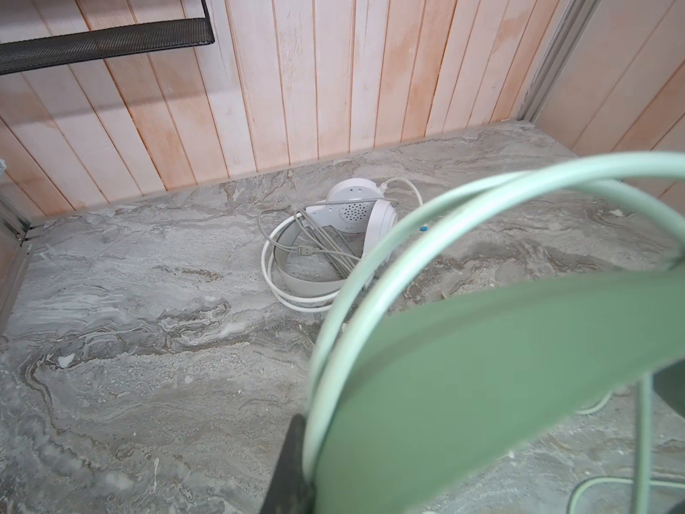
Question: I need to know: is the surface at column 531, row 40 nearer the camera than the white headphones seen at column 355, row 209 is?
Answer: No.

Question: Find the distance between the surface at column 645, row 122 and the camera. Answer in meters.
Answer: 0.628

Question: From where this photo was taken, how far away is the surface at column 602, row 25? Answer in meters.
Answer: 0.651

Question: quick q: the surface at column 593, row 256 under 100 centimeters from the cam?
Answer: Yes.

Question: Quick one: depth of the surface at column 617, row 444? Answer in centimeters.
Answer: 34.9

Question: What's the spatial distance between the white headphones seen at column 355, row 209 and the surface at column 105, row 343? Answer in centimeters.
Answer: 41.2

